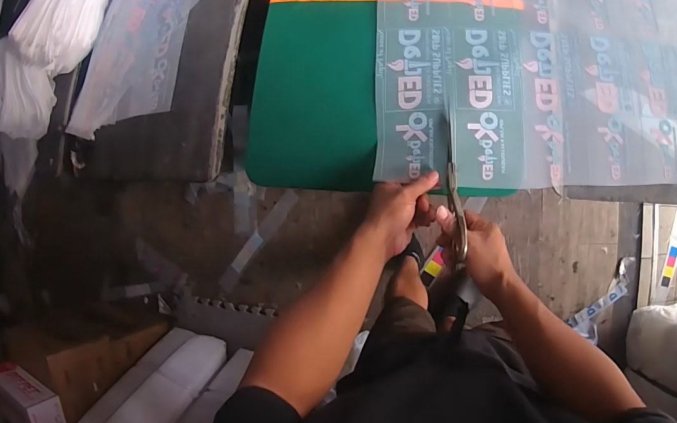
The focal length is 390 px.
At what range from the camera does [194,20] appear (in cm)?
61.1

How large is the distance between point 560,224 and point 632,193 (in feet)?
2.716

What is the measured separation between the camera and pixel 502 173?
490 mm

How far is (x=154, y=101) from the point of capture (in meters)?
0.627

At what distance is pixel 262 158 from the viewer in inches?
22.37

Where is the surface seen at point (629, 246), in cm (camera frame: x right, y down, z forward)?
(105.1, 14.3, 112.7)

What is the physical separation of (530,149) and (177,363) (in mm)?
1382

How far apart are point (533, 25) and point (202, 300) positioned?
4.865 ft

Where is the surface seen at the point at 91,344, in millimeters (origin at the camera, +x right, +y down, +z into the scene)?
(-948, 485, 1168)

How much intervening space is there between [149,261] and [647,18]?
73.18 inches

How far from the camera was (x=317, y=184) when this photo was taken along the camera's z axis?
55.0 cm

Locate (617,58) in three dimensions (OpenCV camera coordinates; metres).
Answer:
(0.413, -0.237, 0.443)

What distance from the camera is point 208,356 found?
1407mm

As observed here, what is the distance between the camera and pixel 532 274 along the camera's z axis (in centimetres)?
124.3

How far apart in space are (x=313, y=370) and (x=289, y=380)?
1.09 inches

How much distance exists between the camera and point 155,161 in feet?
2.056

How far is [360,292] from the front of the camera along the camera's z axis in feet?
1.398
